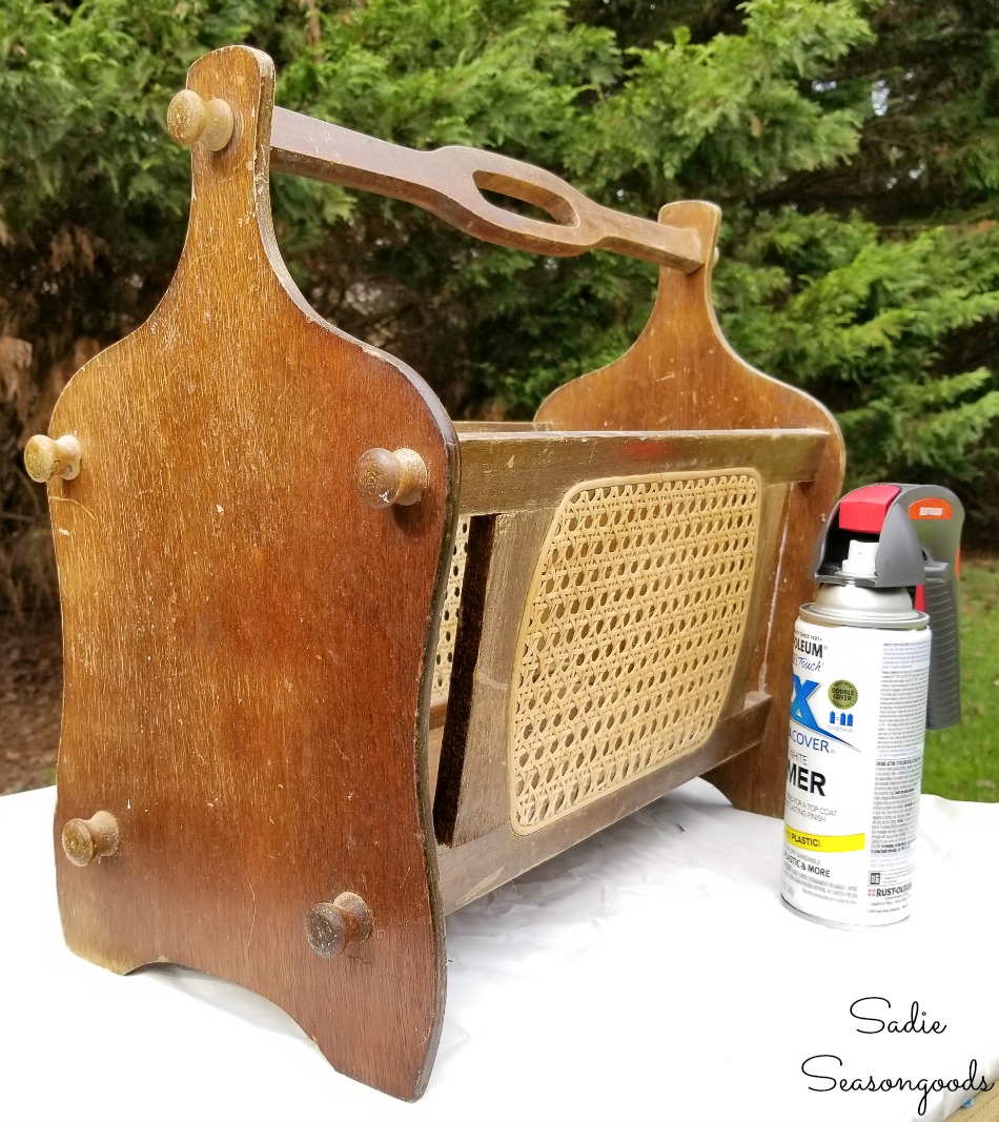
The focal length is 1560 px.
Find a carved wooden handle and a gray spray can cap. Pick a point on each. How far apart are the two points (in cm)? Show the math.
Carved wooden handle: pixel (466, 198), depth ≈ 79.4 cm
Gray spray can cap: pixel (905, 565), depth ≈ 73.5 cm
Offset across the image ≈ 27.9 cm
Depth offset = 79.4 - 73.5 = 5.9 cm
Straight-line distance = √(offset across the image² + depth offset²) = √(27.9² + 5.9²) = 28.5 cm
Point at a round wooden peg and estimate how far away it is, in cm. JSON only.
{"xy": [390, 477], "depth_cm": 59.8}
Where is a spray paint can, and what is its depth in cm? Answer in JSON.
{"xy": [869, 702], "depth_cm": 73.3}
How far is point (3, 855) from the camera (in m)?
0.848
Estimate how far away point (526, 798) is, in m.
0.718
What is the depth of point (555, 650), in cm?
71.2
